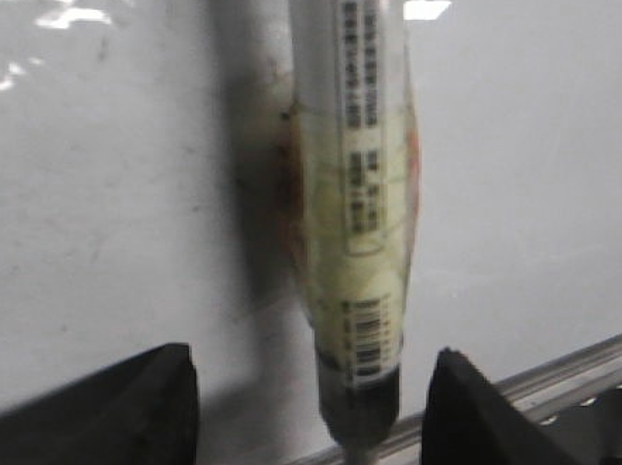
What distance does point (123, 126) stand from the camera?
0.094m

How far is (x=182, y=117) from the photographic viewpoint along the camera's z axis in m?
0.099

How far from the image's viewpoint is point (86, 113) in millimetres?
91

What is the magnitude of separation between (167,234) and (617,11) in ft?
0.364

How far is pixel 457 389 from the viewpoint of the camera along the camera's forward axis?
0.100 metres

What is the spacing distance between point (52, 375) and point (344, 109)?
61mm

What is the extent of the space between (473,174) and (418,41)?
35 mm

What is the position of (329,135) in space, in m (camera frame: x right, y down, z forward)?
(0.002, -0.011, 0.078)

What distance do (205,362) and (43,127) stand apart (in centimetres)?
5.1

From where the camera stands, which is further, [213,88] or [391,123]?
[213,88]

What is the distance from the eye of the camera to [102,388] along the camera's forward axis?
110 mm

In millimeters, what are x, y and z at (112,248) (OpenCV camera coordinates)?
(-29, 2, 101)

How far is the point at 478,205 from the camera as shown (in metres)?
0.149

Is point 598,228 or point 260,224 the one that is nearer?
point 260,224

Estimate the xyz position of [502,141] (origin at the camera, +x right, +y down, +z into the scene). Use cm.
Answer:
(4.0, -1.9, 14.4)

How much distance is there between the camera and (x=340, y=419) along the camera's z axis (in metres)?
0.099

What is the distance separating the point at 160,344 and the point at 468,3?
79 millimetres

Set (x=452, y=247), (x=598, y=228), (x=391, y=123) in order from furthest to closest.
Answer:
1. (x=598, y=228)
2. (x=452, y=247)
3. (x=391, y=123)

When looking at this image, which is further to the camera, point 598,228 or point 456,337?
point 598,228

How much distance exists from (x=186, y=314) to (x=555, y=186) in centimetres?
9.6

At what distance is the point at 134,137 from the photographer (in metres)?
0.096

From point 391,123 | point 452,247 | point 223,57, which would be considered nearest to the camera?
point 391,123

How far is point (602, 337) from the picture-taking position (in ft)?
0.720
